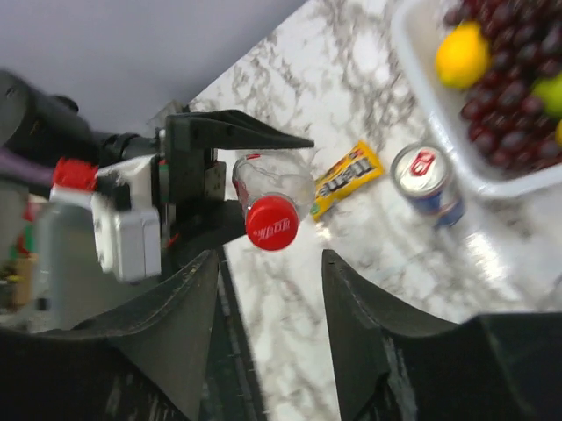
(1) When the bottle near (274, 183) is spotted after the yellow candy packet near (360, 167) during a straight side-to-side glance across the photo, toward which side, left or right, is the glance moving?
Solution: left
(2) Suppose a lens blur is added that grows stronger with distance from the camera. Which of the bottle near (274, 183) or the yellow candy packet near (360, 167) would be less blurred?
Solution: the bottle
(3) If a pointer moved straight across the picture from right to left, would it pass the red cap near (272, 218) before the yellow candy packet near (360, 167)?
Solution: no
